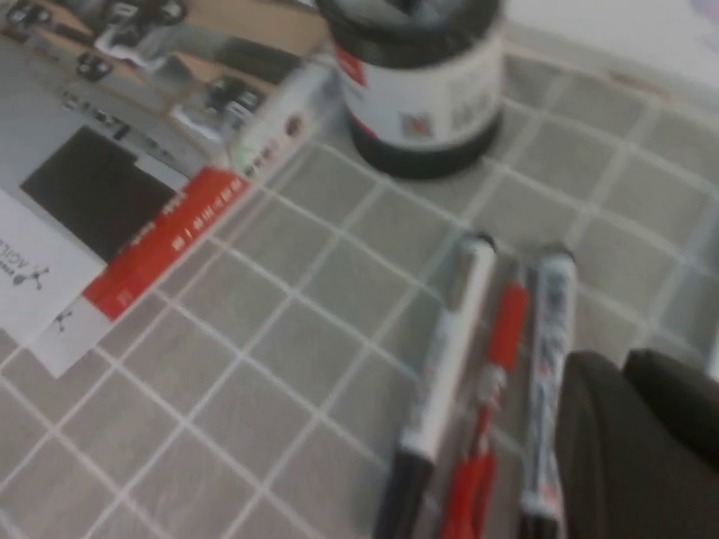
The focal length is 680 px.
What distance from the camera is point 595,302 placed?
31.1 centimetres

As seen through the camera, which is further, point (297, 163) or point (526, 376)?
point (297, 163)

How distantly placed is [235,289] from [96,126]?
12.9cm

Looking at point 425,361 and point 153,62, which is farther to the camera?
point 153,62

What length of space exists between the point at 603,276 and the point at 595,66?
0.413 ft

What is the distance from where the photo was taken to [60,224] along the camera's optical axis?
0.35 m

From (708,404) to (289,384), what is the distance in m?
0.23

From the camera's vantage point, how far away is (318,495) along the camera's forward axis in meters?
0.29

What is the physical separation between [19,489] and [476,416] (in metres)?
0.20

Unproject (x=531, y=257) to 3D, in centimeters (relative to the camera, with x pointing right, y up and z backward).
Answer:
(8.7, 0.9, -32.6)

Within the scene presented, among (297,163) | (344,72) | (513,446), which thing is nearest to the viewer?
(513,446)

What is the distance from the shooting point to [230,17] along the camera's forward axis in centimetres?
40.6

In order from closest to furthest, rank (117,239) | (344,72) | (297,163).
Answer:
1. (344,72)
2. (117,239)
3. (297,163)

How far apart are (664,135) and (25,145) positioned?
1.119 feet

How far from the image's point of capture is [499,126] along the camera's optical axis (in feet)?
1.17

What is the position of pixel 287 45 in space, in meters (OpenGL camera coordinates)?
(-0.036, 0.132, -0.387)

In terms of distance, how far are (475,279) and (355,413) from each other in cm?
8.2

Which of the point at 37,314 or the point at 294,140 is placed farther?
the point at 294,140

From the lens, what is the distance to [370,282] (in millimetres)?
332

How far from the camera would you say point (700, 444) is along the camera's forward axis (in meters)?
0.08

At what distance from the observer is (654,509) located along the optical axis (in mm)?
65

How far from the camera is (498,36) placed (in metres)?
0.30

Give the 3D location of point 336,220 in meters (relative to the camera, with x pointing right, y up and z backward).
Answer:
(-0.007, 0.029, -0.352)
